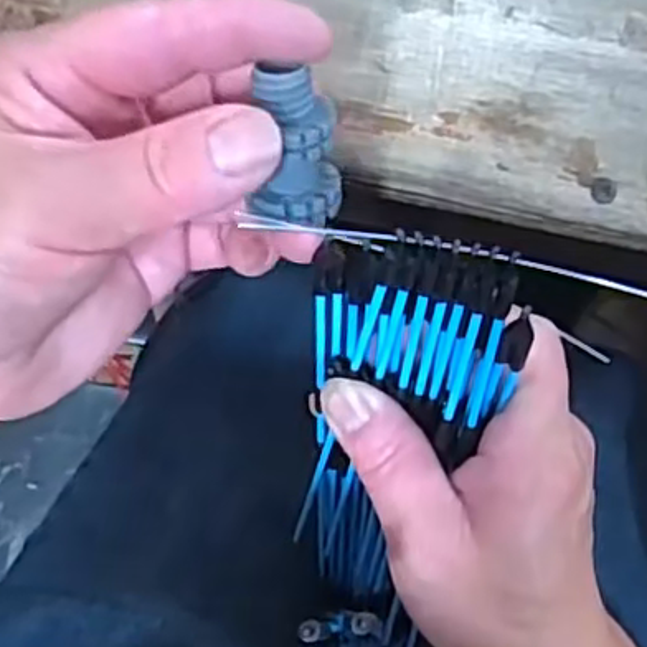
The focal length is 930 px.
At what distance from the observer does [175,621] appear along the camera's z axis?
386 mm

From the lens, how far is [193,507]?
0.406 metres

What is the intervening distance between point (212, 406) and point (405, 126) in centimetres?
18.2

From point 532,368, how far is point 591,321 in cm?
62.0

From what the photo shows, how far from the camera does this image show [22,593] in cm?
40.1

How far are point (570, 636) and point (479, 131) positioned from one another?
153 millimetres

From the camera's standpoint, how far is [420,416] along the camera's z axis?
0.261m

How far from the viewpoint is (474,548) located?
0.247m

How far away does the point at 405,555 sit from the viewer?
0.821ft

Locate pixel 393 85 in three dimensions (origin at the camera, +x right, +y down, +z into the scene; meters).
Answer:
(0.023, -0.072, 0.292)

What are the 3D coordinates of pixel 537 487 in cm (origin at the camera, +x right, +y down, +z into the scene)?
(5.7, 4.4, 24.1)

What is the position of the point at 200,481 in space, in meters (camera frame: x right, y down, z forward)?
(-0.052, 0.069, 0.411)

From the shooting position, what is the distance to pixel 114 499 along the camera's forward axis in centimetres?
40.6

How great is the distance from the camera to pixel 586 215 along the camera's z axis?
28.4 cm

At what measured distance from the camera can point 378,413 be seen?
257 millimetres

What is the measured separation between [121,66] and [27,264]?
1.92 inches
